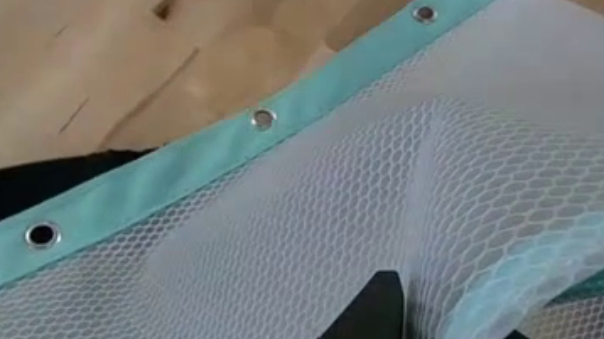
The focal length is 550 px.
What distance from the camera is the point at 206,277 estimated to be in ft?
0.655

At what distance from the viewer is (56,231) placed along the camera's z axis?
21.0 centimetres

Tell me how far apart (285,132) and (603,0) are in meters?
0.240

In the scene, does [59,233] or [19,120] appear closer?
[59,233]

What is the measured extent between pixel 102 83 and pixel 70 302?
11.5 cm

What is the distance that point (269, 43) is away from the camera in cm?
29.1

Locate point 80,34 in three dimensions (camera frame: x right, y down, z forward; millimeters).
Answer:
(-105, -64, 277)

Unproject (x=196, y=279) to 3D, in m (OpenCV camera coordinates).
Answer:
(-0.037, 0.040, 0.200)

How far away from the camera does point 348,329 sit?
75 mm

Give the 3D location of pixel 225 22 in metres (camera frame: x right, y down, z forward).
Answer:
(-0.038, -0.075, 0.289)

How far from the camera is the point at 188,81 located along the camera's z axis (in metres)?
0.280

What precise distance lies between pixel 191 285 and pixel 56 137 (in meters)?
0.114

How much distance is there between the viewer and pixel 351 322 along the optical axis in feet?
0.254

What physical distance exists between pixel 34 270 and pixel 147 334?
49 mm

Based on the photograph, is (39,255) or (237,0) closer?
(39,255)

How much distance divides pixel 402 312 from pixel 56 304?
0.518 feet

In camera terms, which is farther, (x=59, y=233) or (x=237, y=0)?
(x=237, y=0)

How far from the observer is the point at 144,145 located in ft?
0.889

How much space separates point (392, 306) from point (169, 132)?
8.21 inches

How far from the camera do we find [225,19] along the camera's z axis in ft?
0.949

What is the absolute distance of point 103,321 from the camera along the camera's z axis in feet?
0.651
